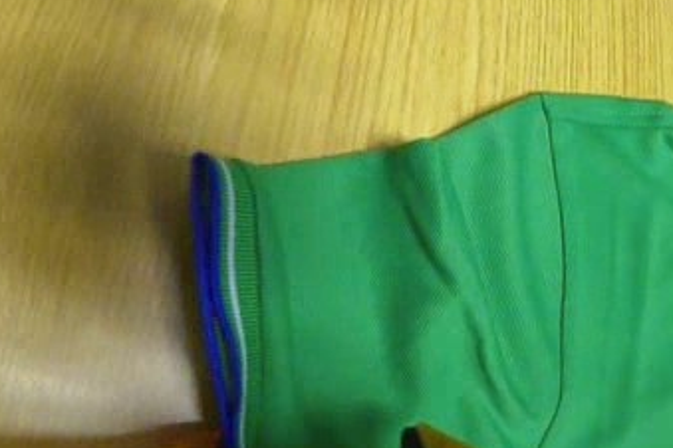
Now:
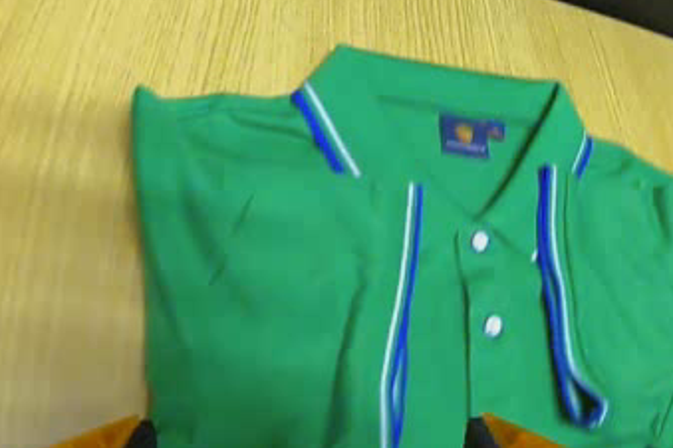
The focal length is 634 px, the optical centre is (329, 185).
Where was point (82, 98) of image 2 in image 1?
[499, 80]
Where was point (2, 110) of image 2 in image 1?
[389, 83]
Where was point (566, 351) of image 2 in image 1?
out of view
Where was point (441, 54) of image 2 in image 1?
out of view
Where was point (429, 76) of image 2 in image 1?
out of view
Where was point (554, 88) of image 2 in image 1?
out of view
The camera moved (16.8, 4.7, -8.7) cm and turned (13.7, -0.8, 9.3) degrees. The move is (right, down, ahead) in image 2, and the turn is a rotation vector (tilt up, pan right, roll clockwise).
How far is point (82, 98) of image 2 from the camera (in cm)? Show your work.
In image 1: (499, 80)
Lens distortion: too large to triangulate
Depth by eye: about 28.0 cm
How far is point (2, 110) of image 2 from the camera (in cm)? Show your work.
In image 1: (389, 83)
Lens distortion: too large to triangulate
Depth by eye: about 26.5 cm
